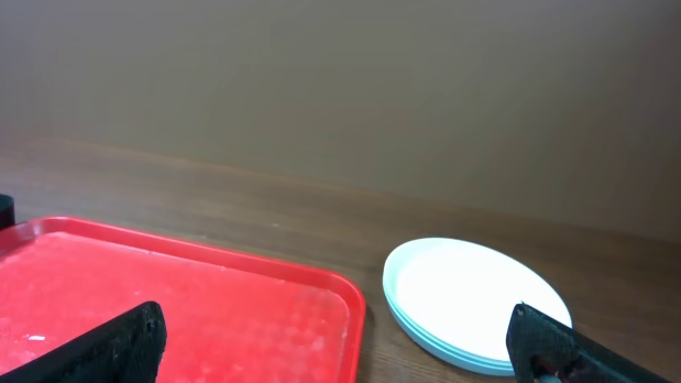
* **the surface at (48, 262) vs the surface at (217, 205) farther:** the surface at (217, 205)
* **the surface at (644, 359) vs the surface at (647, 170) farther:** the surface at (647, 170)
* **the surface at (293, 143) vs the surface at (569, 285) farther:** the surface at (293, 143)
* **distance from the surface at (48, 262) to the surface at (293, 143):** 380 mm
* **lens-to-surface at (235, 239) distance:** 455 mm
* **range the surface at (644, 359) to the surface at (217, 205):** 532 mm
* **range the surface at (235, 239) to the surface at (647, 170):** 624 mm
